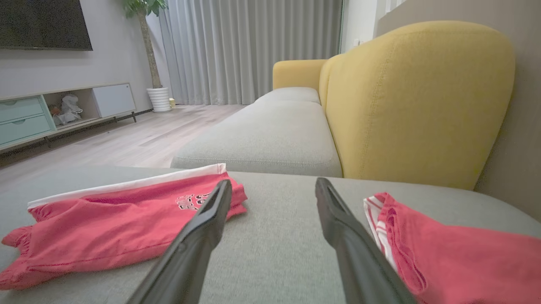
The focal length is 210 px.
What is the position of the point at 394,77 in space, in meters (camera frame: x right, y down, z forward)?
(0.261, -0.194, 0.434)

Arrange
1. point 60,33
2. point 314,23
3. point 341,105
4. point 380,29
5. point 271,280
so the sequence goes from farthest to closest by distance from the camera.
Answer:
1. point 314,23
2. point 60,33
3. point 380,29
4. point 341,105
5. point 271,280

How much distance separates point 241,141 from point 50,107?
245.4cm

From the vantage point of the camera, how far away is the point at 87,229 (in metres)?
0.24

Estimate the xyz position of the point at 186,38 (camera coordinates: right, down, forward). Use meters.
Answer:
(-1.422, -2.209, 3.471)

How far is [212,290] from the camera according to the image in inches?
8.12

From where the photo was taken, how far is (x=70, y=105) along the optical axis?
206.0cm

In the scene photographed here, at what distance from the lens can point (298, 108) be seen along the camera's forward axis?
3.942 feet

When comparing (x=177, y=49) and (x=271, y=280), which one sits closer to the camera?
(x=271, y=280)

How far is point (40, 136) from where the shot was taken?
1.67 meters

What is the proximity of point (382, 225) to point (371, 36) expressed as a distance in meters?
1.80

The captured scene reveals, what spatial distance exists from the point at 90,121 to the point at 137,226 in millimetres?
2601

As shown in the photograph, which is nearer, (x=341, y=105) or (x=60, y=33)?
(x=341, y=105)

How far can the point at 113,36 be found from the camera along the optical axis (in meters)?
2.63

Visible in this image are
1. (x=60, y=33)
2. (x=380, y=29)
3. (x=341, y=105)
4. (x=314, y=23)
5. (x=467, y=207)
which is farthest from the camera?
(x=314, y=23)

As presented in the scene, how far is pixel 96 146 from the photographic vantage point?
1846 mm

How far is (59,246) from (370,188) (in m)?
0.46

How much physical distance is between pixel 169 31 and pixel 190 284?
443.7cm

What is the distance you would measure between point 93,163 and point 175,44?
2935 millimetres

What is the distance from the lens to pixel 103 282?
0.712 ft

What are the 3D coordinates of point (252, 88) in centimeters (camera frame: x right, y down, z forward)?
(-33.4, -143.8, 372.5)

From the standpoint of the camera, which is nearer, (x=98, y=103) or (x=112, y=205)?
(x=112, y=205)

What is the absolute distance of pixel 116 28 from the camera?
104.60 inches
